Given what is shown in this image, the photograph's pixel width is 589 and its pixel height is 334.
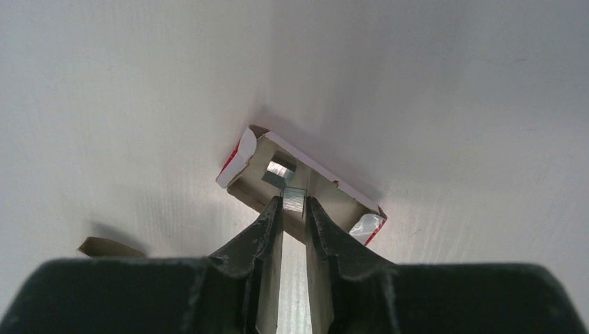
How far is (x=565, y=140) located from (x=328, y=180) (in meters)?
0.105

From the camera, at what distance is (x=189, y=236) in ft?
0.582

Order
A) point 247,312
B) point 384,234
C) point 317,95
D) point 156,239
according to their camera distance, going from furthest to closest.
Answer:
point 156,239 → point 384,234 → point 317,95 → point 247,312

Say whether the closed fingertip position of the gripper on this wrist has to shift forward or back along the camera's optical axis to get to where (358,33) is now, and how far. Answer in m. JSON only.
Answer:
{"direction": "back", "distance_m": 0.025}

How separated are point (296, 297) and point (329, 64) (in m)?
0.137

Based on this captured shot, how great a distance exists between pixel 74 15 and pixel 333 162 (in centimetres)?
14.0

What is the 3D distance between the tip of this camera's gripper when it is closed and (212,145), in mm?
50

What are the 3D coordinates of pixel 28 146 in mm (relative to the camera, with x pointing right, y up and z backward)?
(-154, 12, -169)

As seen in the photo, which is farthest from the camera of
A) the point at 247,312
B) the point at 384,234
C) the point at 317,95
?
the point at 384,234

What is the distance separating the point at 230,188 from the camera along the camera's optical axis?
0.152 meters

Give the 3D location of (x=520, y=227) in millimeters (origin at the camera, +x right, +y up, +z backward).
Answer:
(111, -30, -147)

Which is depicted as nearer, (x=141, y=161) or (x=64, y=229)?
(x=141, y=161)

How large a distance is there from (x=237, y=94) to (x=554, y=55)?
133mm

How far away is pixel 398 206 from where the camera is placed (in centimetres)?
15.2

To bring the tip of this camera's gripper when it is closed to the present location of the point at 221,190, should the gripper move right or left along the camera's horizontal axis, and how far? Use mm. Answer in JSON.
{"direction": "left", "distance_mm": 39}

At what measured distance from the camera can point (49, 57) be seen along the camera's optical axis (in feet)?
0.483

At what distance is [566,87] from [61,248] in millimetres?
290

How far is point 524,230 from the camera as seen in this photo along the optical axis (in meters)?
0.147

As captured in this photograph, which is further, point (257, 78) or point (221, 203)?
point (221, 203)

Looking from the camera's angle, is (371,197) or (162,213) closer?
(371,197)

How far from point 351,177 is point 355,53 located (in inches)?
2.24

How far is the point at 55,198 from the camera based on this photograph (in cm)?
18.1

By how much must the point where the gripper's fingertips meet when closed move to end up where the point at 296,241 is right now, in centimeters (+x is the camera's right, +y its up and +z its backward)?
(0.2, -2.4, -1.9)

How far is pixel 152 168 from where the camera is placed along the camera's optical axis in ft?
0.535

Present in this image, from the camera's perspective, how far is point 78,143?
0.537 feet

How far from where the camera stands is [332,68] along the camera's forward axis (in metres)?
0.131

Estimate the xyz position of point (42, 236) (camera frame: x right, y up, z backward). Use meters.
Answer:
(-0.167, -0.046, -0.194)
